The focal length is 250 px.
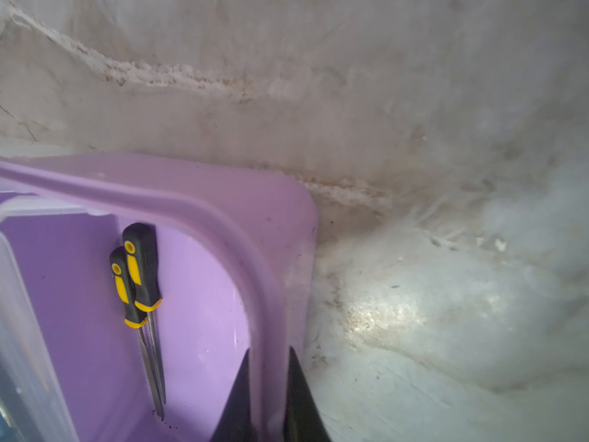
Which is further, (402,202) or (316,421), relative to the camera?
(402,202)

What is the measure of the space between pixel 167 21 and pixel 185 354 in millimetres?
198

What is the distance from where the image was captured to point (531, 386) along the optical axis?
110 millimetres

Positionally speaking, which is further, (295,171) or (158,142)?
(158,142)

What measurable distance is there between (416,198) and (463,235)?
21 mm

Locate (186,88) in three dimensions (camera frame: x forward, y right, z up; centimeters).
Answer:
(11.8, -5.4, 6.1)

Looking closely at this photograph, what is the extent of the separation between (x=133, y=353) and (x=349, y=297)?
0.596 feet

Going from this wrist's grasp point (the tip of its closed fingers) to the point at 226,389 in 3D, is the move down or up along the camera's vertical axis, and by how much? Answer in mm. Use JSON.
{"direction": "down", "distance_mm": 65}

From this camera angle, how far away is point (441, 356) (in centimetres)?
11.9

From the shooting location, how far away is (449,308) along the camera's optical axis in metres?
0.111

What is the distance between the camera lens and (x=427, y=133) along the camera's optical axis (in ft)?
0.308

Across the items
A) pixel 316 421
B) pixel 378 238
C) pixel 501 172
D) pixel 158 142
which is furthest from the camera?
pixel 158 142

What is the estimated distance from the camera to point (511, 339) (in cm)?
10.7

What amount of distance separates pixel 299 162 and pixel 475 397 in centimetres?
12.6

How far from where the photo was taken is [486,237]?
0.098 m

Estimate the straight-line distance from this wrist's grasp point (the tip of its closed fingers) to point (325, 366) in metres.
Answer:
0.063

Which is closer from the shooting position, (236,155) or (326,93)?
(326,93)

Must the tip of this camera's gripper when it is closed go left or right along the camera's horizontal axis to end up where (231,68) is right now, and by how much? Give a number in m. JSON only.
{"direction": "left", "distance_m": 0.019}

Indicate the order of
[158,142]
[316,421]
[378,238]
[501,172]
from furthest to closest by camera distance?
[158,142] > [378,238] > [501,172] > [316,421]

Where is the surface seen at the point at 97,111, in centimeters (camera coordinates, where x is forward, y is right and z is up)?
(14.2, -12.3, 6.4)

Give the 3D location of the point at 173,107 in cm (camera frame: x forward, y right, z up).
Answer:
(12.4, -6.4, 5.6)

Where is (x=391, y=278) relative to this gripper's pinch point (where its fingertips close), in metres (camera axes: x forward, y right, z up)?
(0.020, 0.051, 0.027)

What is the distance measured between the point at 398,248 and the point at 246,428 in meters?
0.083

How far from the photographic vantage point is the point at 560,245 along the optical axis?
0.303ft

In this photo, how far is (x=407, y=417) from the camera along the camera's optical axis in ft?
0.448

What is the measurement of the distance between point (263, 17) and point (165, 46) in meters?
0.053

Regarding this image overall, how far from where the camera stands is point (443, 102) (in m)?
0.090
